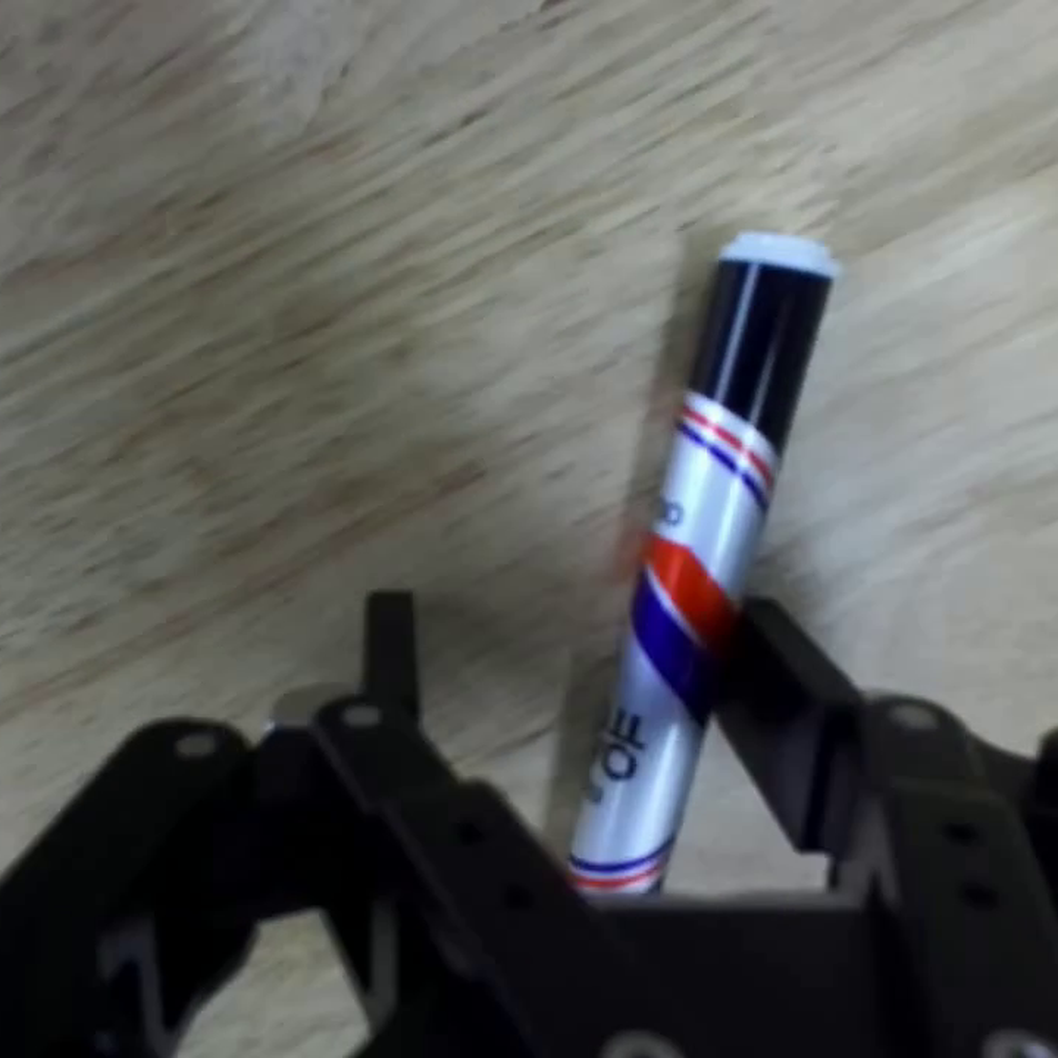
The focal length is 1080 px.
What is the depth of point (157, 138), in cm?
15.4
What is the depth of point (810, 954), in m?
0.090
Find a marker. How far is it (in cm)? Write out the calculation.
Position in the image: (701, 516)
Opposite edges: (641, 549), (745, 578)
Apparent span = sqrt((745 - 641)^2 + (578 - 549)^2) = 108 px
Physical span: about 1.5 cm
Distance = focal length * physical span / apparent span = 1080 * 1.5 / 108 = 15.0 cm
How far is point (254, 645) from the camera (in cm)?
17.0
